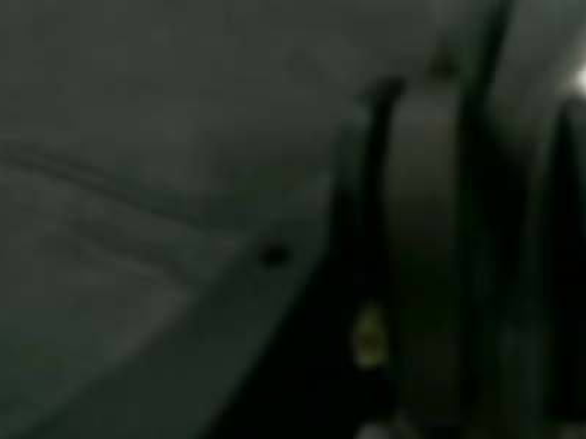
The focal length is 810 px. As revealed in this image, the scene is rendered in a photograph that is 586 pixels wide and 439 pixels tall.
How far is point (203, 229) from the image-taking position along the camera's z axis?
13.9 centimetres

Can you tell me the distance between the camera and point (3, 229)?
0.151m

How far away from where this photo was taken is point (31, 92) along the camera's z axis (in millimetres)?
155

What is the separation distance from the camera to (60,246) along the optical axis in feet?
0.485

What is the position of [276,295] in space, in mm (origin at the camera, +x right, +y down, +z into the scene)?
(-1, 7, 79)

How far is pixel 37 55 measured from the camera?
0.156 metres

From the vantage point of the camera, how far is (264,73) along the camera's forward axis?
0.141m

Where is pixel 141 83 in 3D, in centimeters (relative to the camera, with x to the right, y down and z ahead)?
(-2.4, -2.3, 14.8)

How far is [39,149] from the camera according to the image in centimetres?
15.0

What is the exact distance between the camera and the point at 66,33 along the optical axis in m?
0.156

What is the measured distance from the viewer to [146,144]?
0.144m

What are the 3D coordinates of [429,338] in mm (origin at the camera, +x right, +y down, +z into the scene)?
(16, 14, 94)
